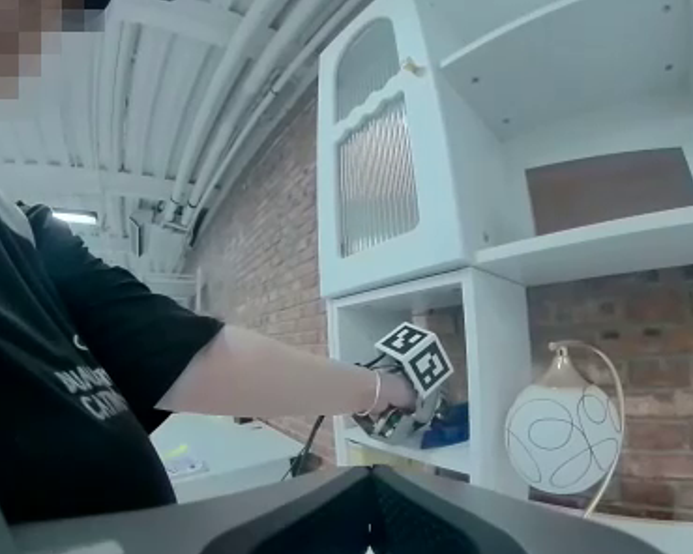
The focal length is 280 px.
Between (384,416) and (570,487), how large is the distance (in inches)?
9.71

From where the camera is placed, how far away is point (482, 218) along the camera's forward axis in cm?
36.6

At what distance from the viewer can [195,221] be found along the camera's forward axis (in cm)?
312.7

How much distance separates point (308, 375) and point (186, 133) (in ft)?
8.743

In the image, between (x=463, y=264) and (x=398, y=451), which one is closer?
(x=463, y=264)

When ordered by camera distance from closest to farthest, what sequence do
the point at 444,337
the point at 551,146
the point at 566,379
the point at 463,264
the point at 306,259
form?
the point at 566,379 → the point at 463,264 → the point at 551,146 → the point at 444,337 → the point at 306,259

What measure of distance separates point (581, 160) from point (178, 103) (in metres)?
2.488

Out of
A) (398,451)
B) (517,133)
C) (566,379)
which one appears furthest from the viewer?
(517,133)

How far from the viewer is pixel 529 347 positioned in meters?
0.433

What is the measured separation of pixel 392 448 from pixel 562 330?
1.315 ft

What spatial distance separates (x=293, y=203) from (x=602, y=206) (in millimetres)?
1312

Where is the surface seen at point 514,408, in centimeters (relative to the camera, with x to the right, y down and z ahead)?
(19.4, 14.7, 26.8)

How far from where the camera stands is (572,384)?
0.228 metres

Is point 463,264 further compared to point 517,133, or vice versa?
point 517,133

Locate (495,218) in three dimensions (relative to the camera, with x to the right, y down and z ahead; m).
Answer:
(0.222, -0.096, 0.402)

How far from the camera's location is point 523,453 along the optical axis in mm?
225

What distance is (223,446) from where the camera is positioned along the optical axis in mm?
1075

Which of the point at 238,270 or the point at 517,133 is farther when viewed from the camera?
the point at 238,270

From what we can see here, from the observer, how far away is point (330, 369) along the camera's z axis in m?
0.324

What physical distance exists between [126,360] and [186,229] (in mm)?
3284

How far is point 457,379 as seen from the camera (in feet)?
2.045

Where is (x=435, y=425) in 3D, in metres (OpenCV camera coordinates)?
(0.131, 0.219, 0.368)

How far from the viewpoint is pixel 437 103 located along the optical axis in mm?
371
